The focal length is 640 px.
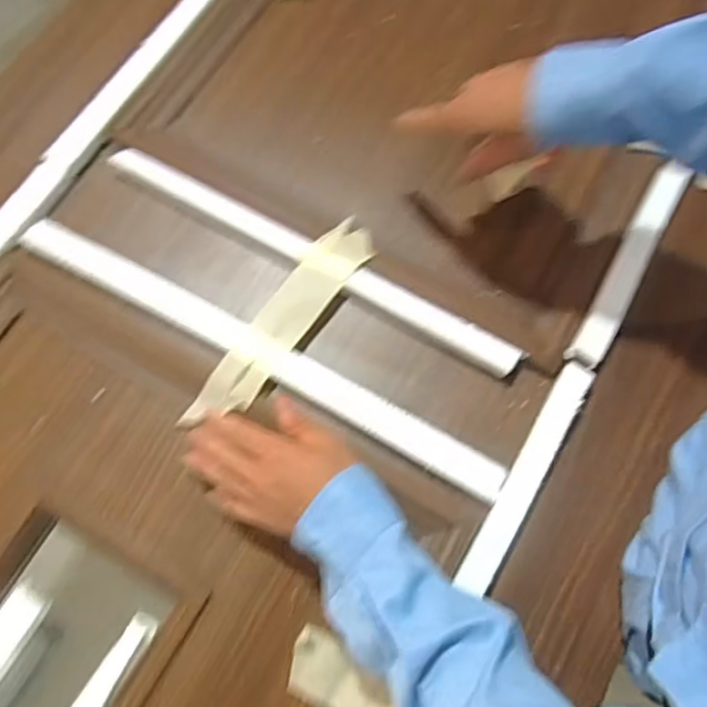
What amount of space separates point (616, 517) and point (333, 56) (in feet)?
1.878

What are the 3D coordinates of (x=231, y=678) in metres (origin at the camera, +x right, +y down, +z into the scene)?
(-0.102, 0.273, 0.539)

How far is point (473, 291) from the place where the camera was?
63.3cm

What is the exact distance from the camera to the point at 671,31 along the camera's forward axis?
0.439 metres

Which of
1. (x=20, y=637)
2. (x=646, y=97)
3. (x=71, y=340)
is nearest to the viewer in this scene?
(x=646, y=97)

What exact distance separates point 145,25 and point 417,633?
68.8cm

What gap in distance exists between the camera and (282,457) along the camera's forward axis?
0.491 meters

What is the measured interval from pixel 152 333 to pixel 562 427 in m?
0.387

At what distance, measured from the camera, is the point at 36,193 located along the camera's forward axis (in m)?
0.643

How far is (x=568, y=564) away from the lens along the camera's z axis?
21.75 inches

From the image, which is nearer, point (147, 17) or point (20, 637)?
point (20, 637)

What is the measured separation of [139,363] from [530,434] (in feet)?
1.200

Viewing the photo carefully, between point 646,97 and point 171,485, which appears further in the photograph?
point 171,485

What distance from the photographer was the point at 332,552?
467 mm

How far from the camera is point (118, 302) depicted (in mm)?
612

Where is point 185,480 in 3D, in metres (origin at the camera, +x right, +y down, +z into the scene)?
(-0.149, 0.113, 0.569)

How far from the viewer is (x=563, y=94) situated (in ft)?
1.491

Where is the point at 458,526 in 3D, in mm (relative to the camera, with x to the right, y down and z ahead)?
(91, 150, 557)

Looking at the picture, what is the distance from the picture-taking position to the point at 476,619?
41.5cm

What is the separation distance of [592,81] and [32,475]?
0.564 m

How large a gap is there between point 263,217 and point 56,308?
0.715ft

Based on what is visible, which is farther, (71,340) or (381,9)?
(381,9)

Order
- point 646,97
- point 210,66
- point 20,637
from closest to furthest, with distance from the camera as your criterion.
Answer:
1. point 646,97
2. point 20,637
3. point 210,66
